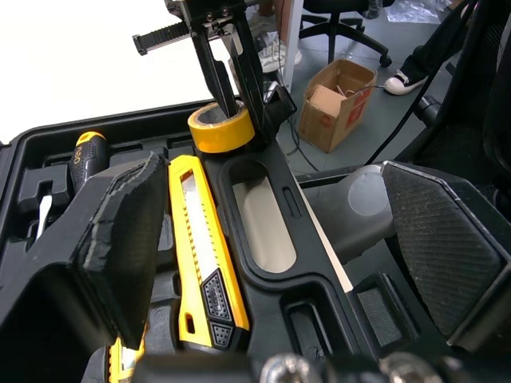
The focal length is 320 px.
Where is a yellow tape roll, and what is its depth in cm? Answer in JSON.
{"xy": [221, 130], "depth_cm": 21.5}
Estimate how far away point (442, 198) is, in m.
0.07
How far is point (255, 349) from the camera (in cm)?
15.7
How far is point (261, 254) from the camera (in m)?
0.20
